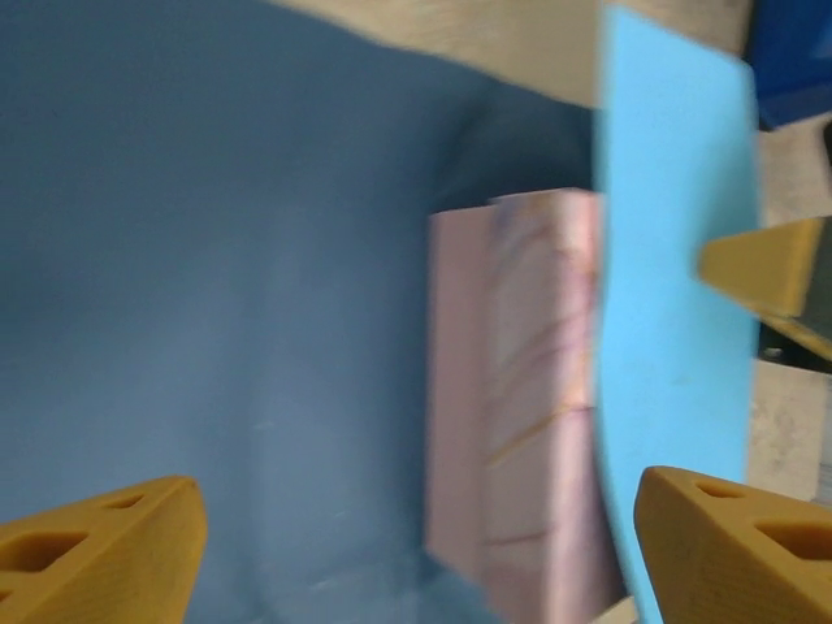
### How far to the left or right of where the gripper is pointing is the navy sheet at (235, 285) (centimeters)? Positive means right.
-5.8

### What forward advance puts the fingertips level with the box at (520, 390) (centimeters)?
7.2

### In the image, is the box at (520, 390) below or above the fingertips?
above

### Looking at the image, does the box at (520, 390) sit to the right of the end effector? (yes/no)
yes

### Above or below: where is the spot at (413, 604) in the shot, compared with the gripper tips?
below

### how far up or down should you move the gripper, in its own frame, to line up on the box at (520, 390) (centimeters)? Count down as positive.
2.8

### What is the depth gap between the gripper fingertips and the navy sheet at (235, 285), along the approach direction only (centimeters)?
8.2

